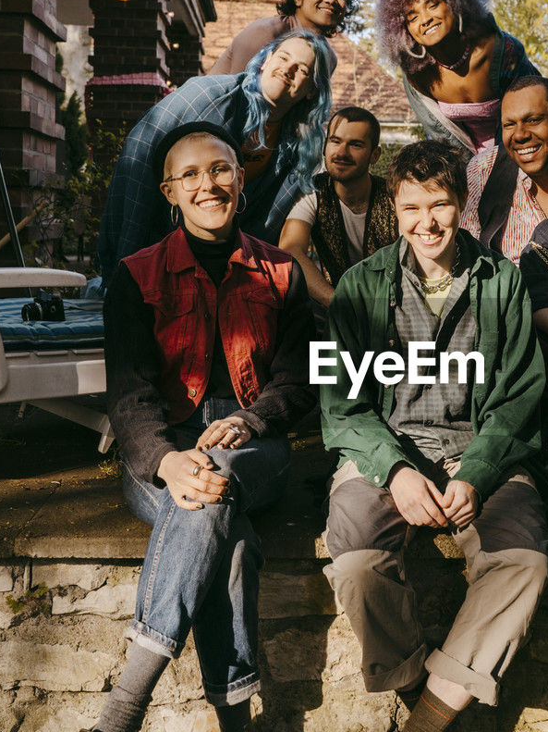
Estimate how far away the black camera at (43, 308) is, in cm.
300.0
